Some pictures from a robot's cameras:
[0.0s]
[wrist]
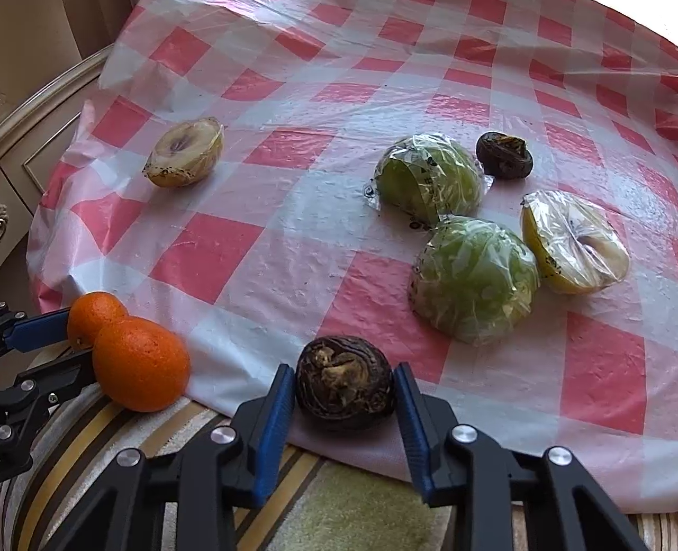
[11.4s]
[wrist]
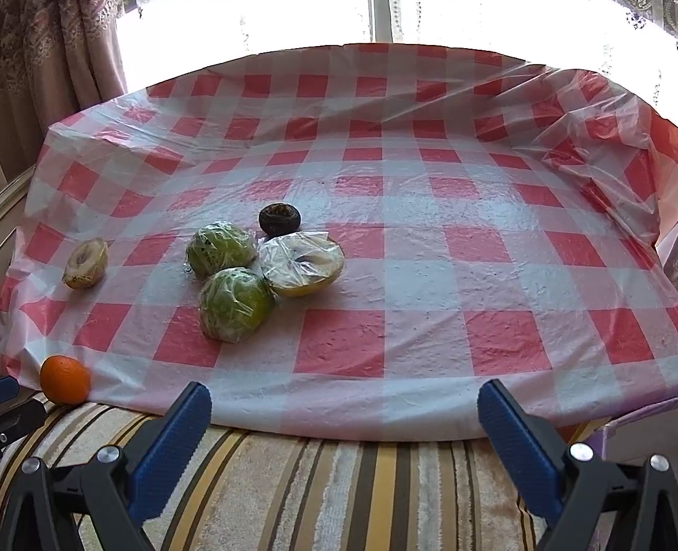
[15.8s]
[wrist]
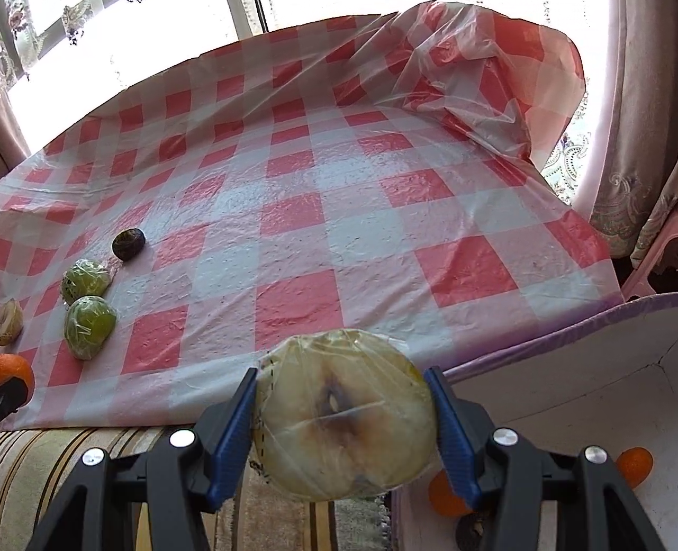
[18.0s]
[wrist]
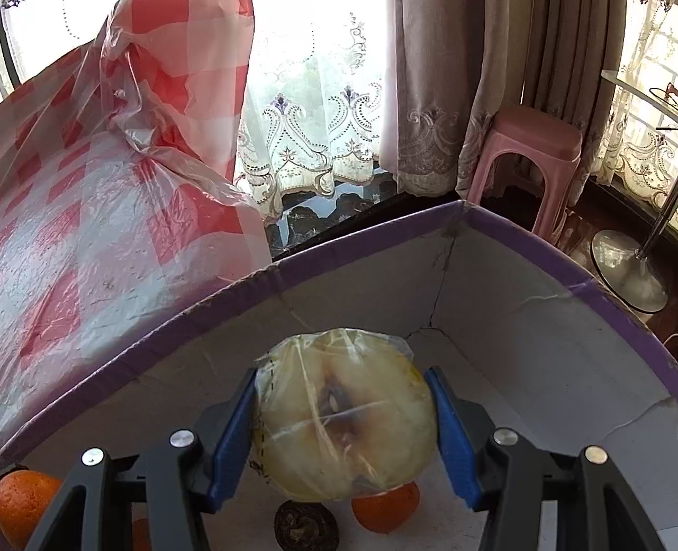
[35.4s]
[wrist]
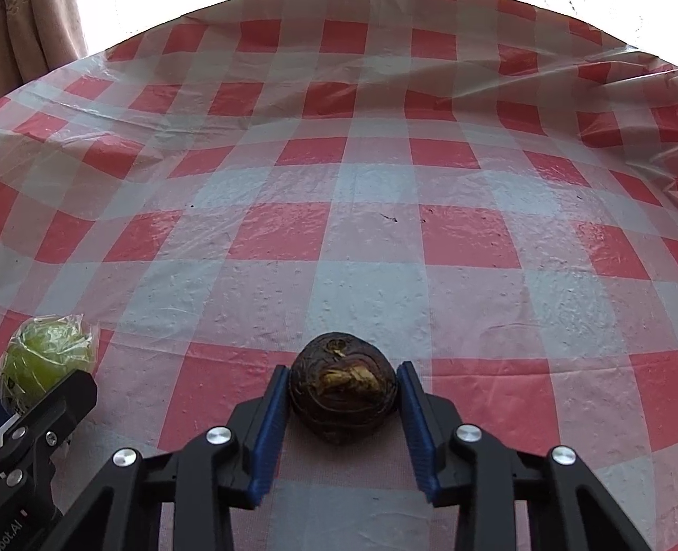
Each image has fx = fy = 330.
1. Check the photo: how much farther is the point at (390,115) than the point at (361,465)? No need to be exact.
My estimate is 22cm.
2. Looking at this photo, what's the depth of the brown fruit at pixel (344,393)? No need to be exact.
Depth: 10cm.
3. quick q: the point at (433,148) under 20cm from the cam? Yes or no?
No
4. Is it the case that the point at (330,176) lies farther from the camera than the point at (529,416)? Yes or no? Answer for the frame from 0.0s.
Yes
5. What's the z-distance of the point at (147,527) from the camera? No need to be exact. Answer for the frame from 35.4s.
That's 5cm.
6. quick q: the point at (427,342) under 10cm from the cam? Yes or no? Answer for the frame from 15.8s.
No
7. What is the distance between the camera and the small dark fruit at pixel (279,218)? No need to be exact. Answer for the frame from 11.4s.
That's 31cm.
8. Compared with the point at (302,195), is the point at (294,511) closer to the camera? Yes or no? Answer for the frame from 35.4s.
Yes
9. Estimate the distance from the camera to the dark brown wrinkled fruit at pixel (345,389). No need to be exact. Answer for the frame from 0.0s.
Close to 11cm.
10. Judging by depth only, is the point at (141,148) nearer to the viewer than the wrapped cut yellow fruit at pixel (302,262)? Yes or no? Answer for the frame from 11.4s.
No
